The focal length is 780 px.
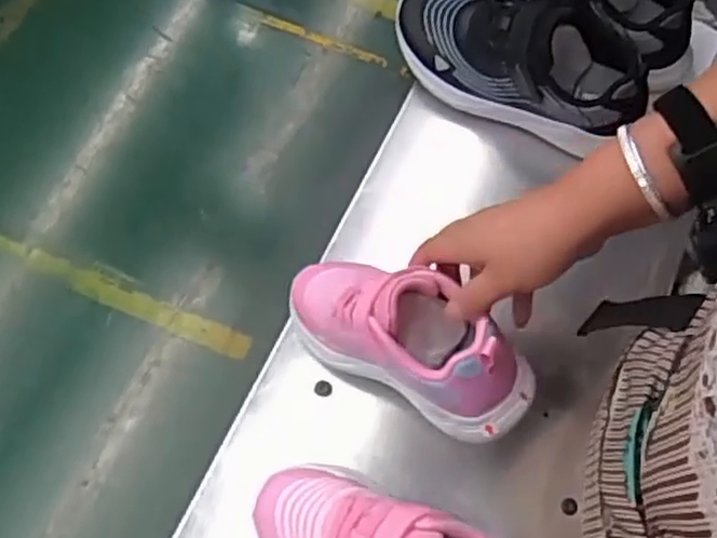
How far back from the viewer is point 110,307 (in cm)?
66.4

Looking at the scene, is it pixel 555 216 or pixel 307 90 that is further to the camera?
pixel 307 90

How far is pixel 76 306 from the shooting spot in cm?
66.3

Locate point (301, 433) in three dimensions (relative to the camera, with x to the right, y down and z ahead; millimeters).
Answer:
(-39, 119, 582)

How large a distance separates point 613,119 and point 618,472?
296 millimetres

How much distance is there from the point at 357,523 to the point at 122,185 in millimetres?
363

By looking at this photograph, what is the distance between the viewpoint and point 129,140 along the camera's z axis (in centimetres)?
70.0

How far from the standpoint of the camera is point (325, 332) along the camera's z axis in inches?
22.07

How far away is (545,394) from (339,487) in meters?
0.248

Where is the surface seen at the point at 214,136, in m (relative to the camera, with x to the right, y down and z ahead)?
(-0.122, -0.115, 0.698)

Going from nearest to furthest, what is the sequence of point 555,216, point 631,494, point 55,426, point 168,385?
point 631,494 → point 555,216 → point 168,385 → point 55,426

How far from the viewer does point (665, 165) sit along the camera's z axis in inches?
15.68

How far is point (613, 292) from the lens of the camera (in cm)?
64.5

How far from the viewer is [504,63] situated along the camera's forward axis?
600 mm

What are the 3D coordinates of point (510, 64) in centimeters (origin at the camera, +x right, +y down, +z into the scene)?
(11.9, -16.0, 59.7)

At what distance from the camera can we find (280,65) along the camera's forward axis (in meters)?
0.729

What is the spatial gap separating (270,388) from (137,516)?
138 mm

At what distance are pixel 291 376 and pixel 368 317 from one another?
0.133 m

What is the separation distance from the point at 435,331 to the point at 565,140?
0.705ft

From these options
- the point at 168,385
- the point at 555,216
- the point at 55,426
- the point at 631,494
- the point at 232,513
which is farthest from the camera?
the point at 55,426

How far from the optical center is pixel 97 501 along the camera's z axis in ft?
2.018

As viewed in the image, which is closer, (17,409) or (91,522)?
(91,522)

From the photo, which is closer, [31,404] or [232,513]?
[232,513]
